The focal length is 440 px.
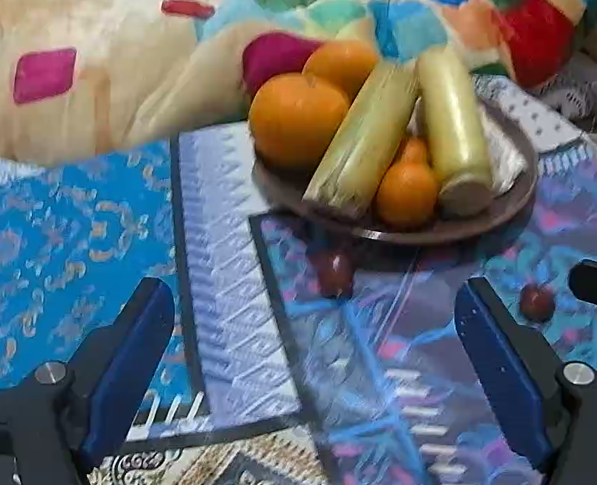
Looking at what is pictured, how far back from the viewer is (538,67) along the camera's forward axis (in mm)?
563

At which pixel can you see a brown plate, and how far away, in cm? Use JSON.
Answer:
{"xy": [521, 188], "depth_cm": 25.0}

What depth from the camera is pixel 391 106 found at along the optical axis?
239mm

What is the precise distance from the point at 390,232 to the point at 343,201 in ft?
0.117

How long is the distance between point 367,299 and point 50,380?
0.574ft

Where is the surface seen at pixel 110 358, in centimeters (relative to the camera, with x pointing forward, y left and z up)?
(8.2, 3.8, -2.5)

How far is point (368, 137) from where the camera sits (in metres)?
0.230

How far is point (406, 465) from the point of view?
165mm

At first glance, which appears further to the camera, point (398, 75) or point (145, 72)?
point (145, 72)

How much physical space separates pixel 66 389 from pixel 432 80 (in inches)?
10.29

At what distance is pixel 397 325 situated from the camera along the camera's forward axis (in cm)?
21.4

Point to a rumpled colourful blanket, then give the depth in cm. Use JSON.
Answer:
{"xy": [143, 43], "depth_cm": 49.2}

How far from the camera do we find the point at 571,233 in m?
0.247

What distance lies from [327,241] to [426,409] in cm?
11.3

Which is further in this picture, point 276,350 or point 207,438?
point 276,350

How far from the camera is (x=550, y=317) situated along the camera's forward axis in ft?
0.679

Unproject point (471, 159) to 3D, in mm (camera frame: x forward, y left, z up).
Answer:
(230, -97, 44)

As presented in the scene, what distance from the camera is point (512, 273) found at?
230mm

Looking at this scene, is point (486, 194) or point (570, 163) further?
point (570, 163)
